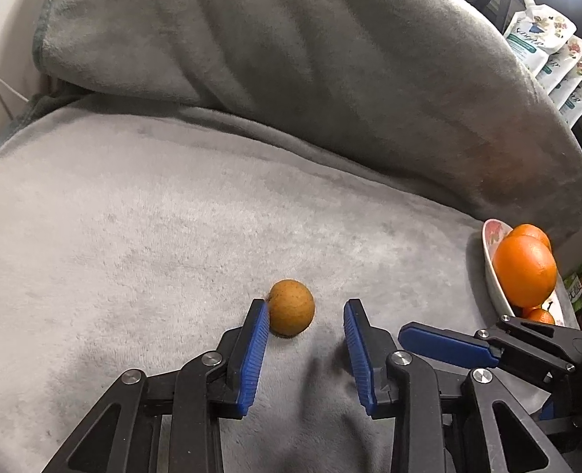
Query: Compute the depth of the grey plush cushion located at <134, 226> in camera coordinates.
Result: Around 136mm
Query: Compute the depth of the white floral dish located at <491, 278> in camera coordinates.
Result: Around 189mm
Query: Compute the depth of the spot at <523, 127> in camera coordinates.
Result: Around 187mm
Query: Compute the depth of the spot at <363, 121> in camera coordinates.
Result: Around 208mm
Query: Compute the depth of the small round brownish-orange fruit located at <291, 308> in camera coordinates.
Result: Around 122mm
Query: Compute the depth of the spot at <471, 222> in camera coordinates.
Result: Around 285mm
